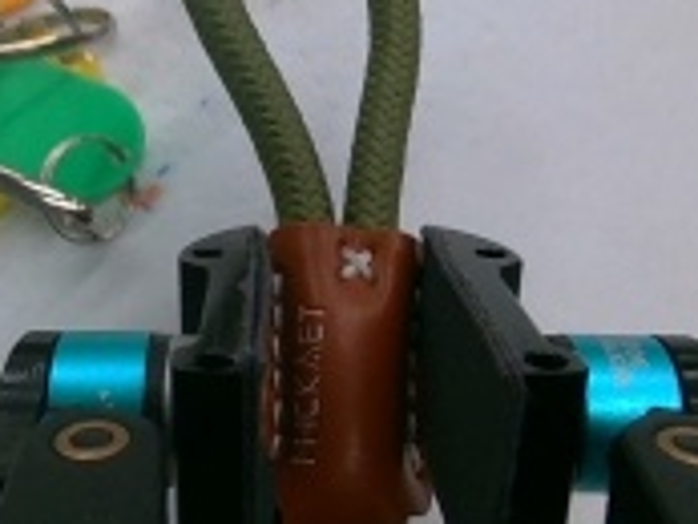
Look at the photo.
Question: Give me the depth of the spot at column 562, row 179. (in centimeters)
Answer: 16.1 cm

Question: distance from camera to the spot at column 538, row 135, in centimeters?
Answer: 16.3 cm

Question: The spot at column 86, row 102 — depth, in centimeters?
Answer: 14.4 cm

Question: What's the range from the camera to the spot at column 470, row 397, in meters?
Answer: 0.087 m

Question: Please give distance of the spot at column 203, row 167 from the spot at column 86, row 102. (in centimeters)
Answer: 2.3 cm

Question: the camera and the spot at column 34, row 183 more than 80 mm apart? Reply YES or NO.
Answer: YES

